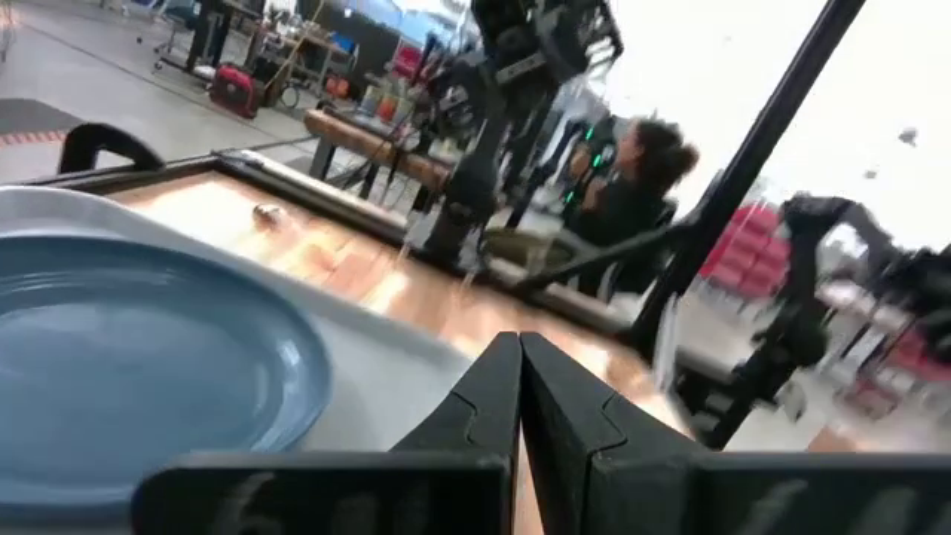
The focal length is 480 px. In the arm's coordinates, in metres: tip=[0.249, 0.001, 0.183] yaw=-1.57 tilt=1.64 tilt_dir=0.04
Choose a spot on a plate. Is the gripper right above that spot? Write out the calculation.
Plate: pixel (167, 364)
Where the gripper would land: below the picture
Gap right in the picture ≈ -0.159 m
Gap up in the picture ≈ 0.187 m
Picture right, in the arm's axes = (cos(yaw), sin(yaw)) = (cos(-1.57), sin(-1.57)) = (0.001, -1.000)
Picture up, in the arm's axes = (-sin(yaw), cos(yaw)) = (1.000, 0.001)
Move = gap right * picture right + gap up * picture up = -0.159 * (0.001, -1.000) + 0.187 * (1.000, 0.001) = (0.187, 0.159) m
New position = tip + move = (0.249, 0.001) + (0.187, 0.159) = (0.436, 0.160) m
Distance to move = sqrt(0.187^2 + 0.159^2) = 0.245 m
Lined up (within 0.02 m)? 0.245 >= 0.02, so no
